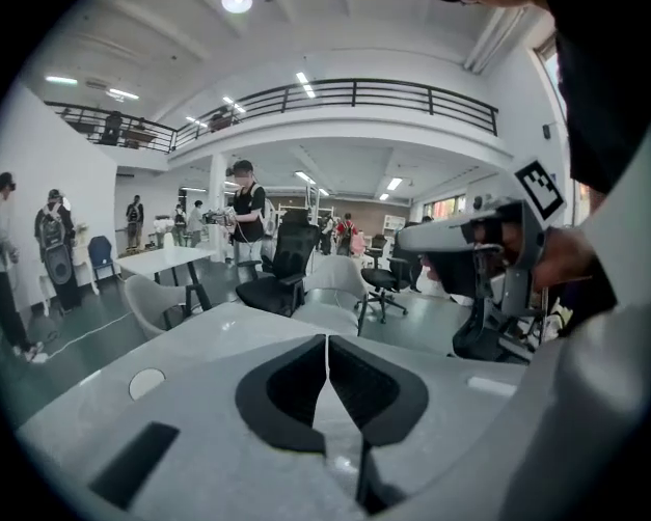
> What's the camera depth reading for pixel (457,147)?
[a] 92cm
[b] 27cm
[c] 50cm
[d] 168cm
[d] 168cm
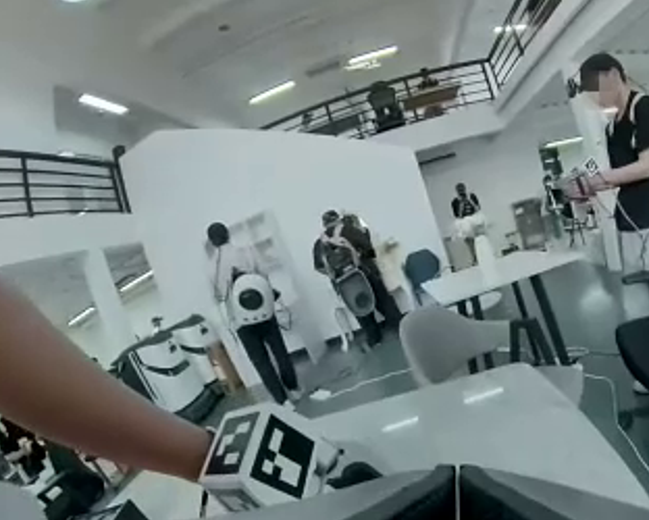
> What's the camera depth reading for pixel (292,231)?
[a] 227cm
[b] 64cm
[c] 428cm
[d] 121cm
[c] 428cm
